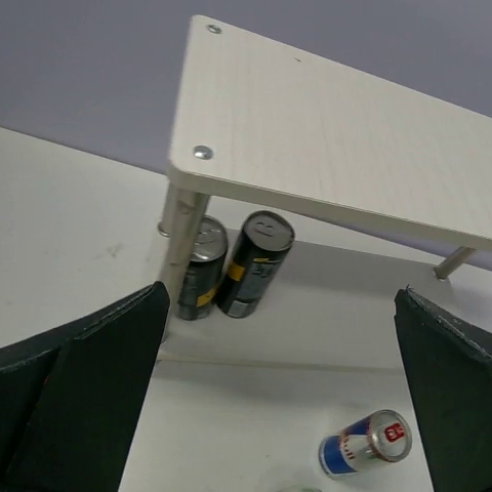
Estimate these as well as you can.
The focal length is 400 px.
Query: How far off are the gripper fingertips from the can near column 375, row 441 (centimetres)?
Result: 33.1
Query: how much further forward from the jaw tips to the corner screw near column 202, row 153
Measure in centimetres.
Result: 12.5
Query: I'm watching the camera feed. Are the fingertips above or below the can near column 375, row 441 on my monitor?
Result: above
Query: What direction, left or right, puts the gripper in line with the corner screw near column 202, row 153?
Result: left
